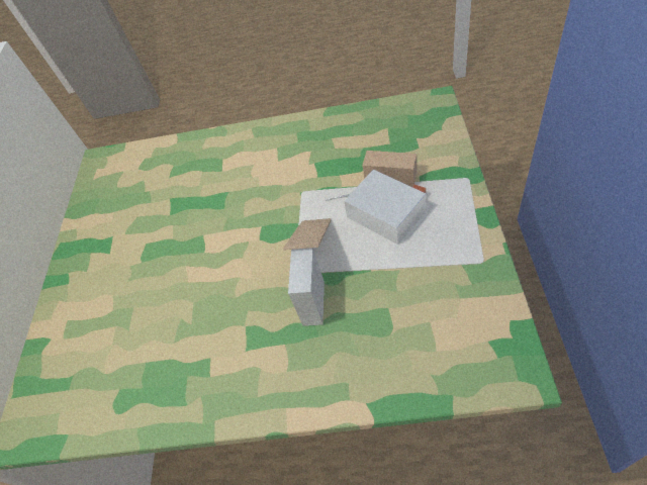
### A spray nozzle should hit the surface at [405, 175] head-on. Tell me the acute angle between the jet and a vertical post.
Approx. 90°.

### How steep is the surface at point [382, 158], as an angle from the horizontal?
Approx. 0°.

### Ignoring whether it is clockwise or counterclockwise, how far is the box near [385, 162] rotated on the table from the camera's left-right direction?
Approx. 15°.

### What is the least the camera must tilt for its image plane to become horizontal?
Approx. 37°.

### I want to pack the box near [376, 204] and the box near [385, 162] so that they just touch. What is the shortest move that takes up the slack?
Approx. 8mm.

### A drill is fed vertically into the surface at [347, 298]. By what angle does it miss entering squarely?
Approx. 0°.

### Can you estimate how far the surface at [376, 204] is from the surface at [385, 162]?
Approx. 124mm.

